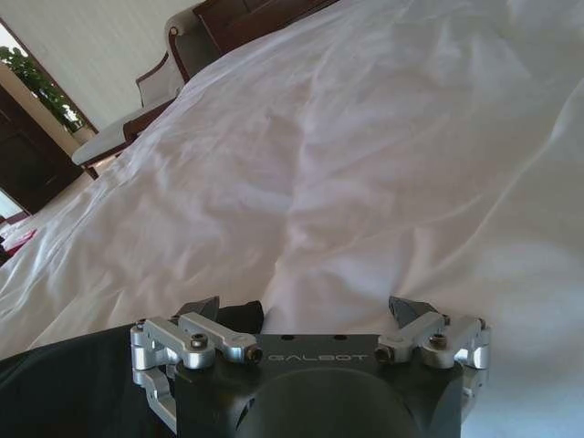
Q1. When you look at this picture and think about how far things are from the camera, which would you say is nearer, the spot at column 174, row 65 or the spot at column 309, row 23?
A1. the spot at column 309, row 23

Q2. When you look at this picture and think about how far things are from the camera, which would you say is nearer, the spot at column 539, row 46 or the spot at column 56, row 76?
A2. the spot at column 539, row 46

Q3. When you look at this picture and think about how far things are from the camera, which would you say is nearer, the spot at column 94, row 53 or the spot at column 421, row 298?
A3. the spot at column 421, row 298

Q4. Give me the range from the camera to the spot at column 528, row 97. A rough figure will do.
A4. around 303 millimetres

